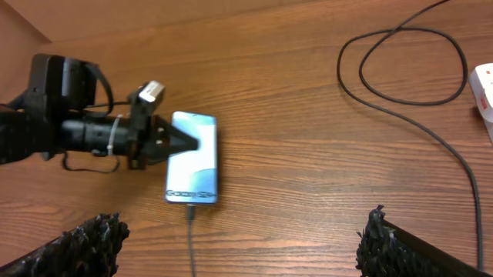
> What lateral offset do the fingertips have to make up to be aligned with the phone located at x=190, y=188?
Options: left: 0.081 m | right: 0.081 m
left: 0.081 m
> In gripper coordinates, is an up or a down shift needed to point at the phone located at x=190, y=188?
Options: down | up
down
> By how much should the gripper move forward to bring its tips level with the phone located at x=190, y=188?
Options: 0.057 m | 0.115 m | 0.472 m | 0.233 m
0.233 m
